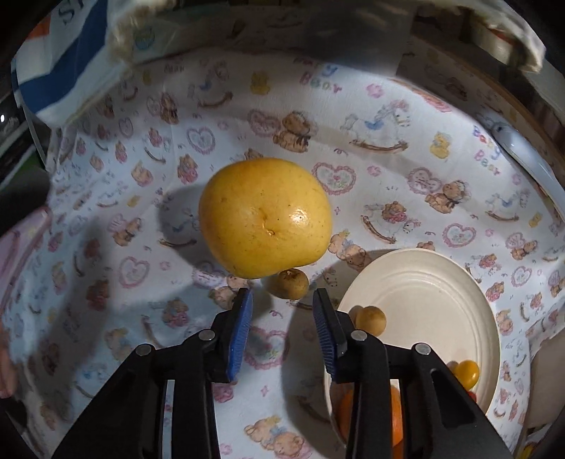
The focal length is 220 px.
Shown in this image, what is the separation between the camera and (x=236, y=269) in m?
0.128

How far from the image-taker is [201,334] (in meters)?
0.075

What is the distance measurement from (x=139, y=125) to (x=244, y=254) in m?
0.223

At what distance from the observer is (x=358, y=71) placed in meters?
0.104

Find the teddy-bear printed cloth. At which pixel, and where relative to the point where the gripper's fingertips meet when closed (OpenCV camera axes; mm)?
(353, 148), offset (50, -101, 13)

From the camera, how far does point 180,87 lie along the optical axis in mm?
142

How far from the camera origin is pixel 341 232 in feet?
0.651

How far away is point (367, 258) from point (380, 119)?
123 millimetres

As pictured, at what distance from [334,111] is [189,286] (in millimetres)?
169

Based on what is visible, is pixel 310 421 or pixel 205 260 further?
pixel 205 260

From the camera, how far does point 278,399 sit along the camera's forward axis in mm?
118

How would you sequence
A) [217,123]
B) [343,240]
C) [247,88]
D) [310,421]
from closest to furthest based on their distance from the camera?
1. [310,421]
2. [247,88]
3. [217,123]
4. [343,240]

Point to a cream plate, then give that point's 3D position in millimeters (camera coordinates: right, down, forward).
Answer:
(424, 318), at (124, 70, 151)

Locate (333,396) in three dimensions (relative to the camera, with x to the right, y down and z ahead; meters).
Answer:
(0.031, 0.096, 0.104)

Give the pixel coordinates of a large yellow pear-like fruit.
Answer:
(265,217)

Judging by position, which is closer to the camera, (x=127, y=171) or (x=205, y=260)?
(x=205, y=260)

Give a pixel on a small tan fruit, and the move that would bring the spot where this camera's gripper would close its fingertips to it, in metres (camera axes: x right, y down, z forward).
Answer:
(371, 320), offset (0.060, 0.020, 0.005)

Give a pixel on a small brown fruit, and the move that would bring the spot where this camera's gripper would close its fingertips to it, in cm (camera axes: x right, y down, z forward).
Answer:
[288,282], offset (0.3, -0.5, 2.3)

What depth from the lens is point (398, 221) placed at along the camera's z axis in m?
0.174

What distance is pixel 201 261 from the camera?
17.5 centimetres

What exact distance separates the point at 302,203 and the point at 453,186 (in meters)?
0.122

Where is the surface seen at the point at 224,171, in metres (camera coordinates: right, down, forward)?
(-0.036, -0.041, 0.125)
